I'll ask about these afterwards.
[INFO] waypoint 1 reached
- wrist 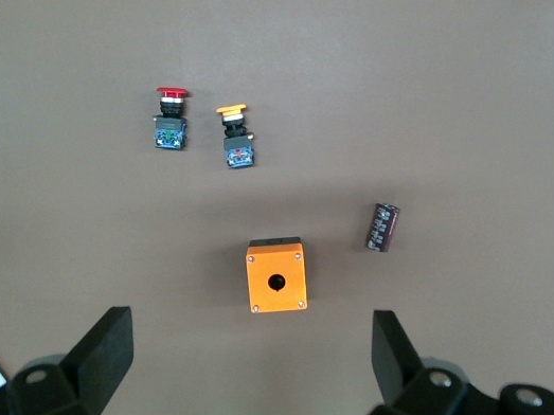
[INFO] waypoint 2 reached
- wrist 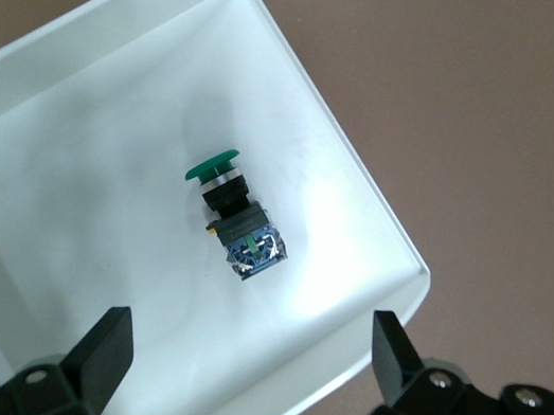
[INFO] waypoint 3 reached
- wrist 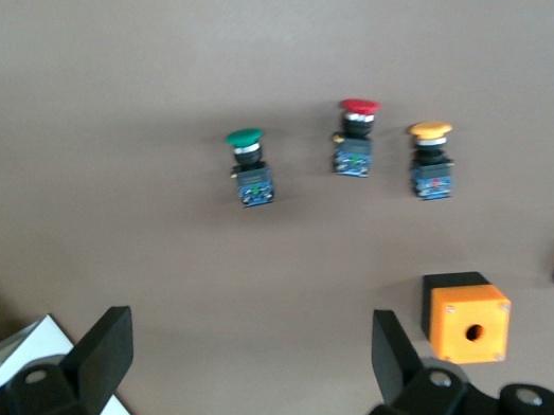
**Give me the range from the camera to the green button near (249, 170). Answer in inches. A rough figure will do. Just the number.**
17

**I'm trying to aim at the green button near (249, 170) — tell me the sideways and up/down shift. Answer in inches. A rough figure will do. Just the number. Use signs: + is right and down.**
(-1, -1)

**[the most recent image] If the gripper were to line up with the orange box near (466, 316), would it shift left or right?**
right

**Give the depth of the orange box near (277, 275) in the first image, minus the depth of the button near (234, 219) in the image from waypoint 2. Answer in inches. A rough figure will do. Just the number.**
10

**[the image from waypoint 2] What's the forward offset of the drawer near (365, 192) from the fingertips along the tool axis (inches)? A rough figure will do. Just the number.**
5

